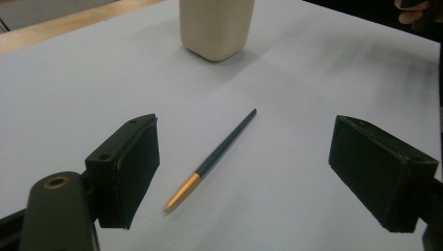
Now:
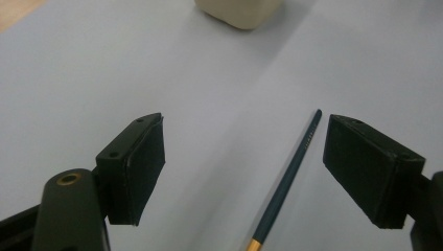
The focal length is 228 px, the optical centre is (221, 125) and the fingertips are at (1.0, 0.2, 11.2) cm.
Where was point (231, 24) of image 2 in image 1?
[204, 57]
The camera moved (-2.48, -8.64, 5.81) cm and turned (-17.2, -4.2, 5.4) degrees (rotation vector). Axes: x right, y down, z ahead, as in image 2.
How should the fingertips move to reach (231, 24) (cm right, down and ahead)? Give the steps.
Match in image 1: (204, 57)
Lens distortion: small
Corrected for the turn = (204, 57) rotated by (17.2, 4.2, -5.4) degrees = (209, -26)
Disparity in y = -26 - 24 = -50 px
Pixels from centre = -26 - 125 = -151 px
Depth = (focal length * move down - pixels from centre * move ahead) / disparity = (228 * (-8.64) - (-151) * 5.81) / (-50) = (-1969.92 - (-877.31)) / (-50) = -1092.61 / (-50) = 21.9 cm
Right of the camera = (x - centre x) * depth / focal length = (231 - 221) * 21.9 / 228 = 1.0 cm
Down from the camera = (y - centre y) * depth / focal length = (24 - 125) * 21.9 / 228 = -9.7 cm
From the fingertips = (right, down, depth) - fingertips = (1.0, -9.7, 21.9) - (1.0, 0.2, 11.2) = (0.0, -9.9, 10.7) cm
Between the fingers? no
